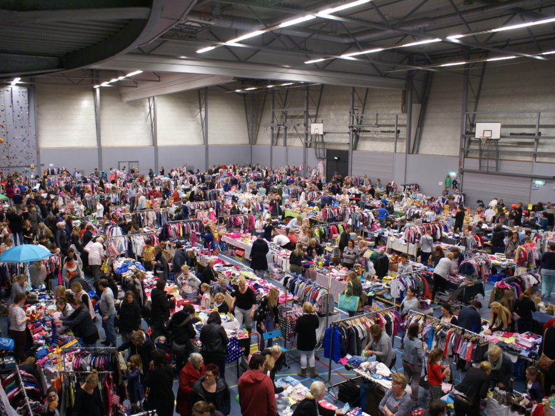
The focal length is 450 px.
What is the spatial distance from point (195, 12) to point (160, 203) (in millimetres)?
8784

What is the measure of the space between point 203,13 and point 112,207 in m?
8.38

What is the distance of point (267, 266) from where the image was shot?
11.9 m

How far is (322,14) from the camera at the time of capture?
9993 millimetres

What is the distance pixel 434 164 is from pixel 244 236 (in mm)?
14144

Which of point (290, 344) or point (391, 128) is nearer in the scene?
point (290, 344)

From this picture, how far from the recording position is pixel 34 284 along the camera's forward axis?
9706 mm

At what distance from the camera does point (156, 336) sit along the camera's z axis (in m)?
7.82

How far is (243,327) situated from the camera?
8.57m

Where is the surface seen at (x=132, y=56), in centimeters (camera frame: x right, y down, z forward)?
(-479, -501, 1465)

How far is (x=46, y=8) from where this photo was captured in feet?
10.9

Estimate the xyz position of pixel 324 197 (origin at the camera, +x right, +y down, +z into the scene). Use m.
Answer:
(1.98, -0.44, 19.11)

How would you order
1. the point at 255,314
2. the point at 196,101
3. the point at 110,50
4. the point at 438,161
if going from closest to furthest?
the point at 110,50
the point at 255,314
the point at 438,161
the point at 196,101

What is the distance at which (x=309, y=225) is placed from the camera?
1415 centimetres

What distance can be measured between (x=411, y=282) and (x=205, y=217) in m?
8.28

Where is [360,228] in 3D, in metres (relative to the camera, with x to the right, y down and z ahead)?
(2.94, 0.72, 16.07)

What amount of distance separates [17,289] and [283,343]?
5.18 metres

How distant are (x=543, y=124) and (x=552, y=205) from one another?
3816mm

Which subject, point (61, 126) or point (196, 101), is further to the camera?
point (196, 101)

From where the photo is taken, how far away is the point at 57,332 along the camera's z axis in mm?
7754

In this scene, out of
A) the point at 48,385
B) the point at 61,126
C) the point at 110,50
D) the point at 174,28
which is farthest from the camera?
the point at 61,126

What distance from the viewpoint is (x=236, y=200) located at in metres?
19.6

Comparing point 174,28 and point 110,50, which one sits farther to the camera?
point 174,28
